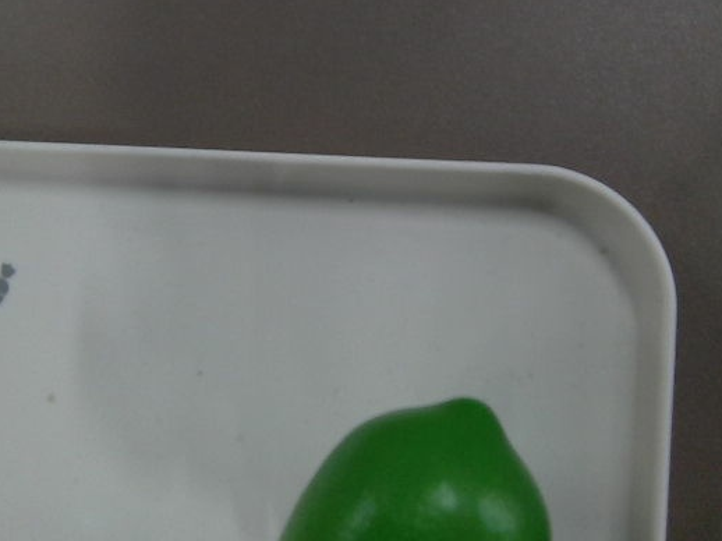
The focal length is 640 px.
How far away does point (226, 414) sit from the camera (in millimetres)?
187

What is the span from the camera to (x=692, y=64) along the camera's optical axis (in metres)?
0.175

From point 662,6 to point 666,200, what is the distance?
0.054 meters

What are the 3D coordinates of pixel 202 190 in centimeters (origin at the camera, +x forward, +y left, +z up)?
(19.3, 4.8, 2.4)

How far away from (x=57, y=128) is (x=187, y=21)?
0.055m

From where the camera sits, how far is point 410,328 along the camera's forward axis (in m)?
0.181

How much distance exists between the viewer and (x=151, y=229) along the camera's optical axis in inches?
7.69

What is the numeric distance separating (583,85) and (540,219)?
0.039m

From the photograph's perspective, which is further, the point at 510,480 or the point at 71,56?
the point at 71,56

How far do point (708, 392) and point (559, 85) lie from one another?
9.0 cm

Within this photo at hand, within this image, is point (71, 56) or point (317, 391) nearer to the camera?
point (317, 391)

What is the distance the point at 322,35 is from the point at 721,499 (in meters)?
0.166

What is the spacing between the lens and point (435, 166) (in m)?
0.174

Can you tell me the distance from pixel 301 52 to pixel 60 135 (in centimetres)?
8.4

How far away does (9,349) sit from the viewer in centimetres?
20.0

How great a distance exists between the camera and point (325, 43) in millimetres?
192

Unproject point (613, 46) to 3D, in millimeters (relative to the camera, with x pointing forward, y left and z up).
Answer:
(179, -70, 62)

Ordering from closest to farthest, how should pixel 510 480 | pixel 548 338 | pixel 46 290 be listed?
pixel 510 480 < pixel 548 338 < pixel 46 290

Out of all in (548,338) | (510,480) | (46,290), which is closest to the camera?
(510,480)

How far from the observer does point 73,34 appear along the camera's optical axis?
20.6 centimetres

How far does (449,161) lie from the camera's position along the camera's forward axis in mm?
174

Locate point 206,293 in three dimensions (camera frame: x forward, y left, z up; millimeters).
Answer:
(191, 46, -7)
